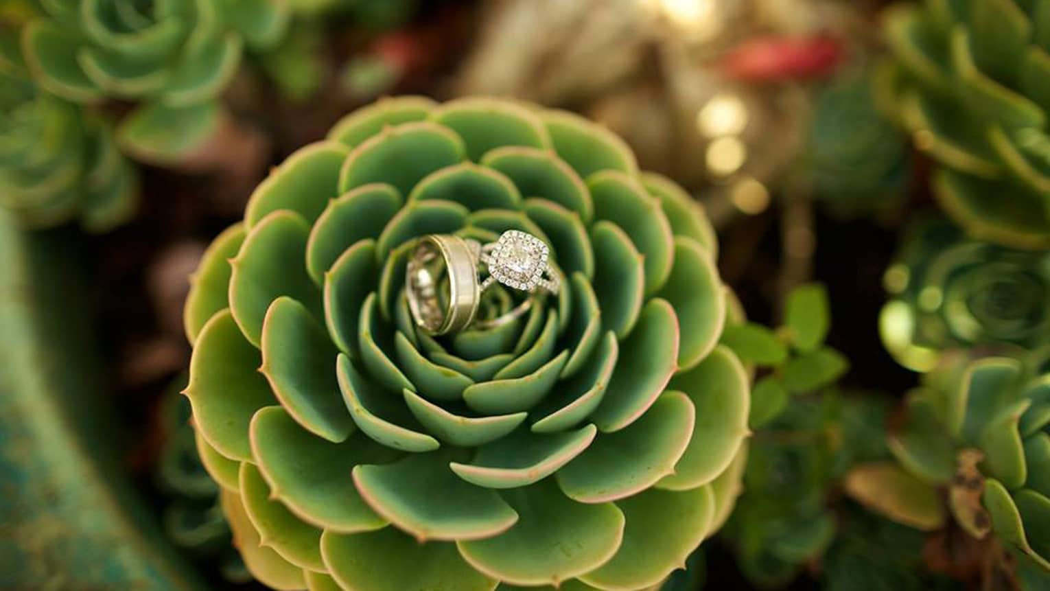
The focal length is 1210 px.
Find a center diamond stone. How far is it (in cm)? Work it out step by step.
Position in the image: (519, 259)
Edge pixels: (519, 230), (519, 289)
Size in pixels = 289 - 230 = 59 px
True size ≈ 1.2 cm
Depth = focal length × true size / size in pixels = 1210 × 1.2 / 59 = 24.6 cm
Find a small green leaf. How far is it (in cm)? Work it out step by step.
Position in the image: (432, 500)
Edge pixels: (354, 475), (513, 523)
Size in pixels = √((513 - 354)² + (523 - 475)²) = 166 px
True size ≈ 3.3 cm
Depth = focal length × true size / size in pixels = 1210 × 3.3 / 166 = 24.1 cm
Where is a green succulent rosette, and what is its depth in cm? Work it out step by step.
Position in the image: (855, 151)
Edge pixels: (840, 79), (869, 213)
Size in pixels = √((869 - 840)² + (213 - 79)²) = 137 px
True size ≈ 3.9 cm
Depth = focal length × true size / size in pixels = 1210 × 3.9 / 137 = 34.4 cm
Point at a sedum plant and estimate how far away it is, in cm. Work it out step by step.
Position in the image: (788, 353)
Edge pixels: (750, 425), (823, 287)
Size in pixels = √((823 - 750)² + (425 - 287)²) = 156 px
True size ≈ 3.6 cm
Depth = focal length × true size / size in pixels = 1210 × 3.6 / 156 = 27.9 cm
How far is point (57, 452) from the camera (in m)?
0.279
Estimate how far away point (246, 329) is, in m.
0.239
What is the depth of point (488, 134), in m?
0.270
